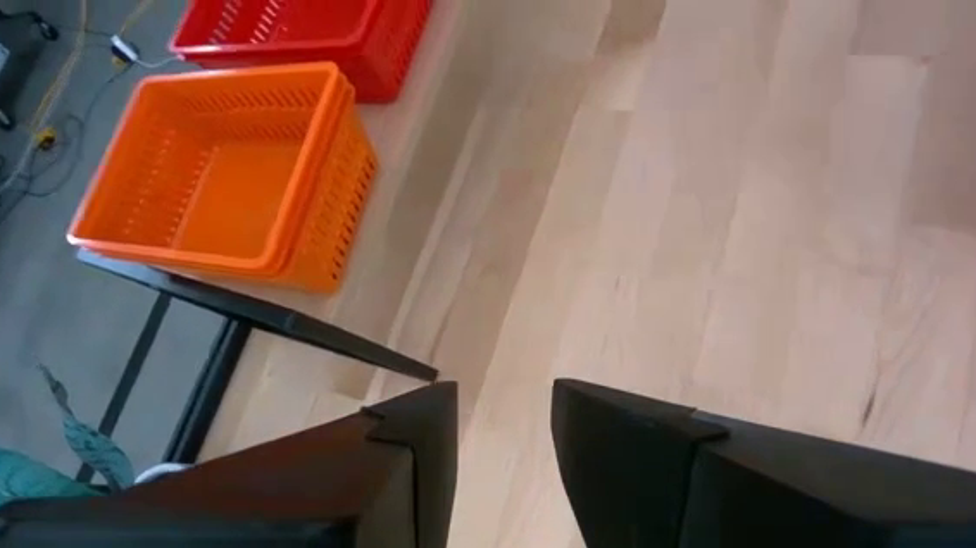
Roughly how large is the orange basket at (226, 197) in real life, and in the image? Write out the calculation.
Real size ≈ 15.3 cm
Edges: (111, 145), (369, 183)
Size in pixels = √((369 − 111)² + (183 − 145)²) = 261 px
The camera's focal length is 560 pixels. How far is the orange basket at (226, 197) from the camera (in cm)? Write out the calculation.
Depth = focal length × real size ÷ size in pixels = 560 × 15.3 ÷ 261 = 32.8 cm
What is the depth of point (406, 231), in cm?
49.9
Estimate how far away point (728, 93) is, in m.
0.44
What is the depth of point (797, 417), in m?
0.36
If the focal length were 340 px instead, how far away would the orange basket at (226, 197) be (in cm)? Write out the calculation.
Depth = focal length × real size ÷ size in pixels = 340 × 15.3 ÷ 261 = 19.9 cm
